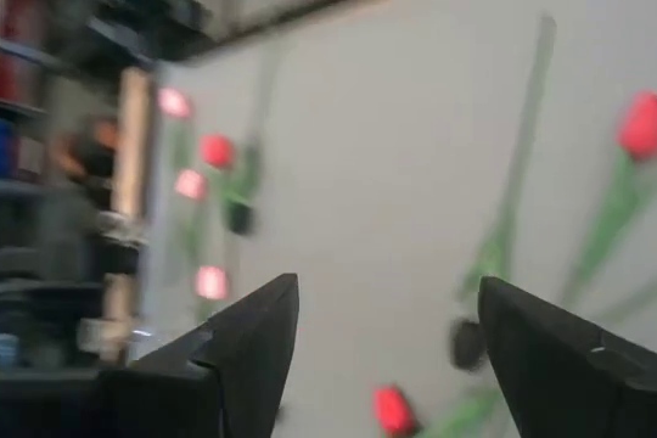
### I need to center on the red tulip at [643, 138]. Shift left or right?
Right

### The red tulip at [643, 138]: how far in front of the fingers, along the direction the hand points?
8.2 inches

